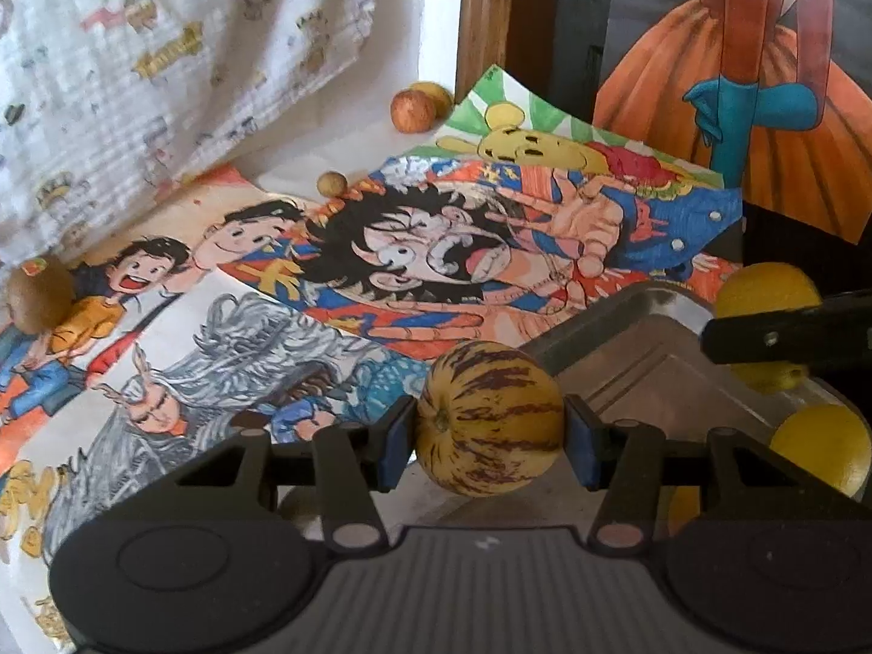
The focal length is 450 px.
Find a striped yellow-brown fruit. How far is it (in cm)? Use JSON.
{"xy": [489, 410], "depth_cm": 12.2}
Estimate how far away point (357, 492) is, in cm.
7.2
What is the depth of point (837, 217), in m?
0.671
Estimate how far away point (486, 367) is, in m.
0.128
